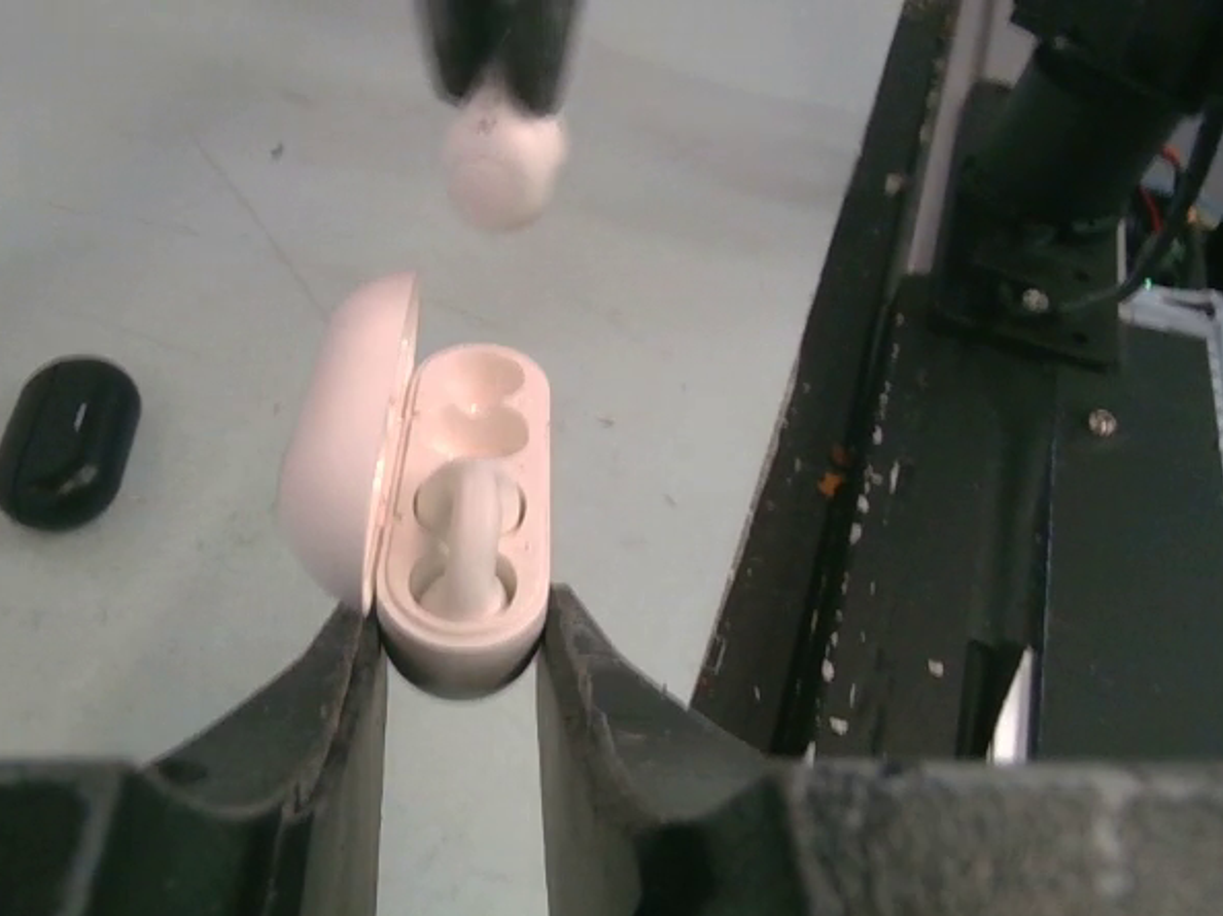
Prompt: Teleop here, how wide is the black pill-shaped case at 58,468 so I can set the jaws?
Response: 4 cm

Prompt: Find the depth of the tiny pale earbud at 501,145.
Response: 12 cm

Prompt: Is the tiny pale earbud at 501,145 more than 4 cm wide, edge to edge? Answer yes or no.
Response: no

